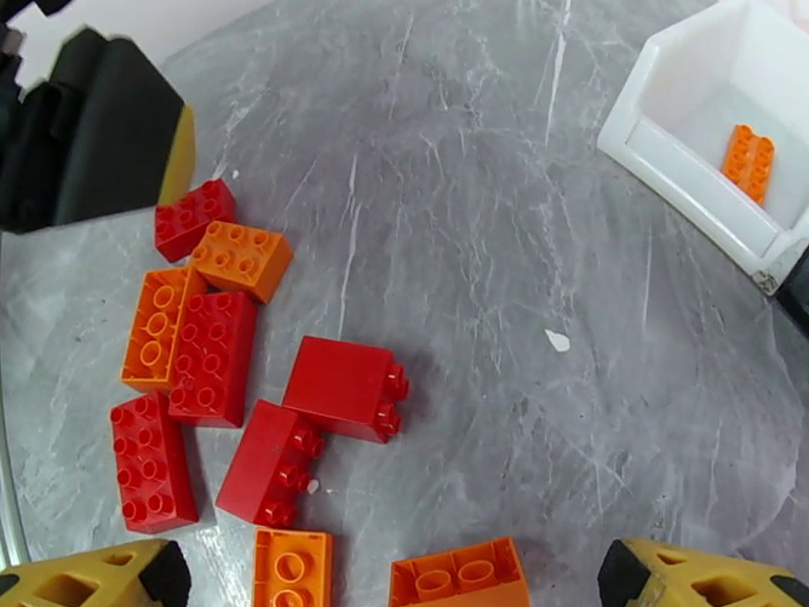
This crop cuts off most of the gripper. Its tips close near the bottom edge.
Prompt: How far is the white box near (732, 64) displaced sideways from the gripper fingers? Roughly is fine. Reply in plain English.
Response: My estimate is 10 inches to the right.

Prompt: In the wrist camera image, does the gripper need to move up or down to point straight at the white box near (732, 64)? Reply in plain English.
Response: Up in the wrist-cam view.

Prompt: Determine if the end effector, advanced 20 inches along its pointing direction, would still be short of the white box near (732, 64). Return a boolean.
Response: False

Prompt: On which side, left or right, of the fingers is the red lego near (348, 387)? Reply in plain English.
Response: That's left.

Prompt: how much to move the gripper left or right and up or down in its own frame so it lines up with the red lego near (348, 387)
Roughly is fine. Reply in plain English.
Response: Move 1 inch to the left and 1 inch down.

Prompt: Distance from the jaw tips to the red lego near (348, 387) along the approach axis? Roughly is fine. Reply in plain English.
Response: The red lego near (348, 387) is 4 inches ahead.

